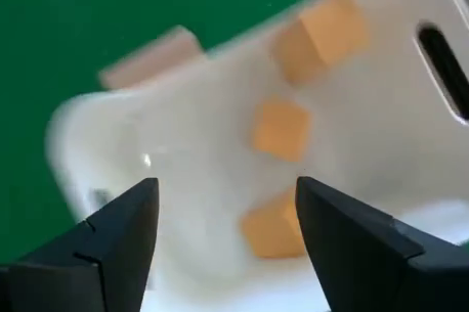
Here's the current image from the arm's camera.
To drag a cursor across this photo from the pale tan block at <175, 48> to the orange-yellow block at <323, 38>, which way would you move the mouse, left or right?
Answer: right
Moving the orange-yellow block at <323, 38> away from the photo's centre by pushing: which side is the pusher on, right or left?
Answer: left
